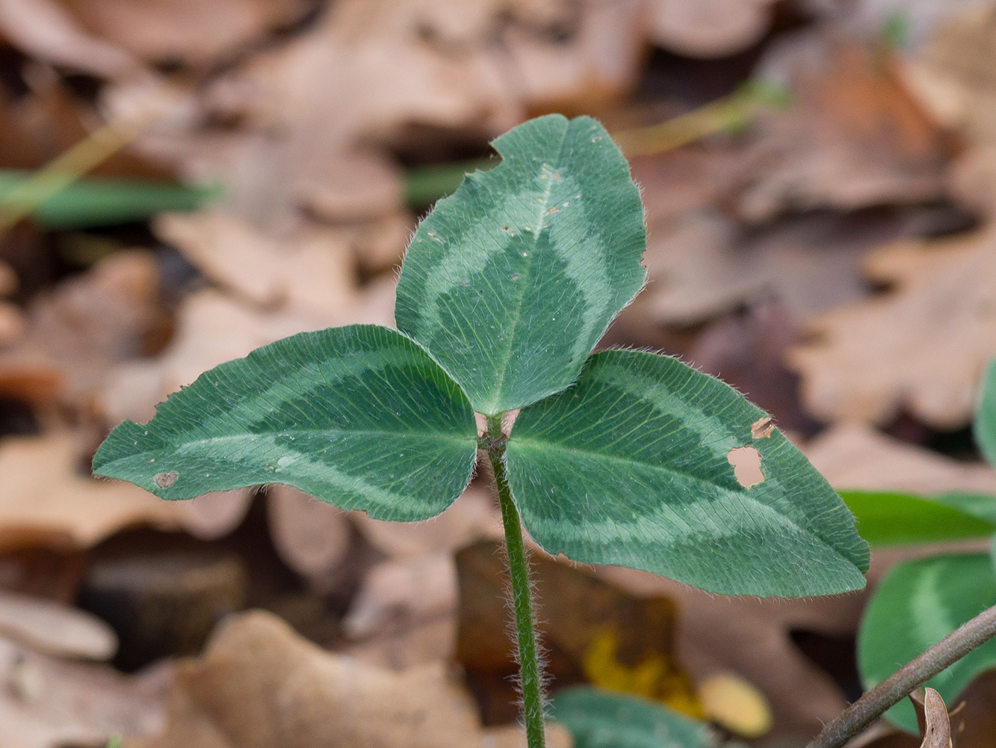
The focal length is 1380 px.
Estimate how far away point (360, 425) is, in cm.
13.0
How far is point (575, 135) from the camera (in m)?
0.138
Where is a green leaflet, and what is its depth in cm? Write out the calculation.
Location: (311, 427)
Endpoints: (108, 436), (473, 418)
Apparent span = √((473 − 108)² + (436 − 418)²) = 365 px
Actual span ≈ 3.4 cm
Distance = focal length × actual span ÷ apparent span = 1380 × 3.4 ÷ 365 = 12.9 cm
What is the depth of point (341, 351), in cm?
13.0
